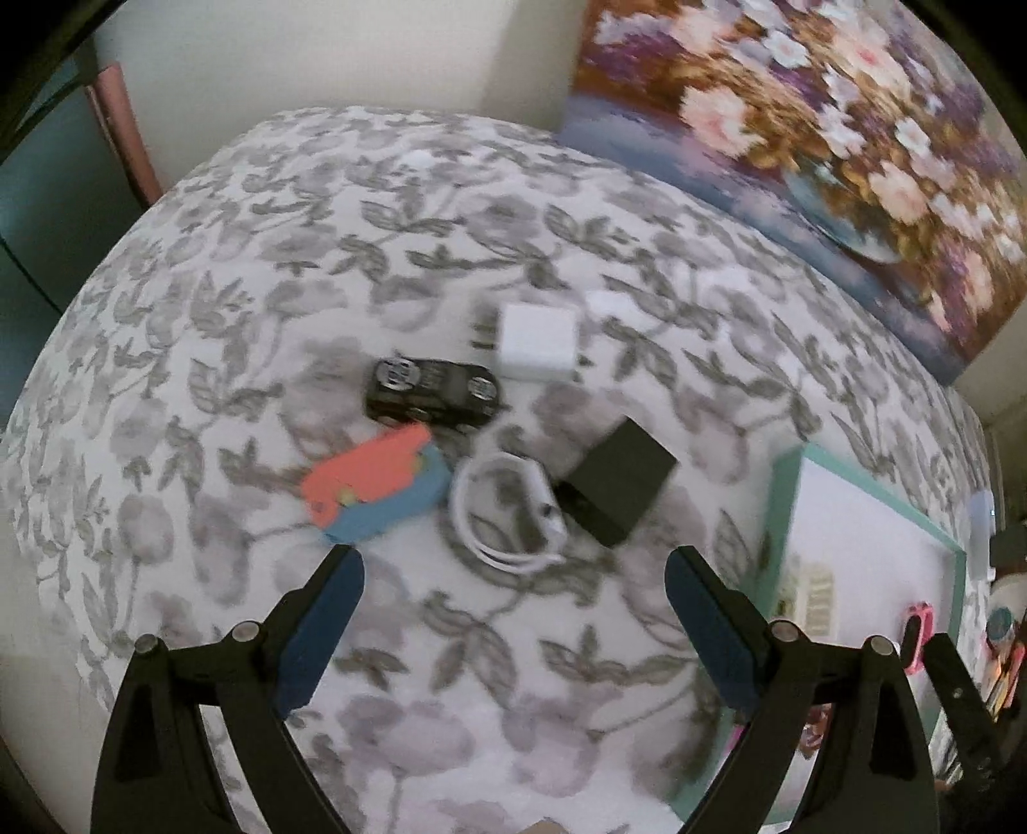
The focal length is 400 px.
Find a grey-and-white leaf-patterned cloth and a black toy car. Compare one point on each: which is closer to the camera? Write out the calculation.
Grey-and-white leaf-patterned cloth: at (479, 699), depth ≈ 15.9 cm
Black toy car: at (433, 392), depth ≈ 18.9 cm
Comparison: 15.9 < 18.9
Closer to the camera: grey-and-white leaf-patterned cloth
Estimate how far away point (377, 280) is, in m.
0.24
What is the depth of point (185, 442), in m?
0.19
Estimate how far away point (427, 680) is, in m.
0.16
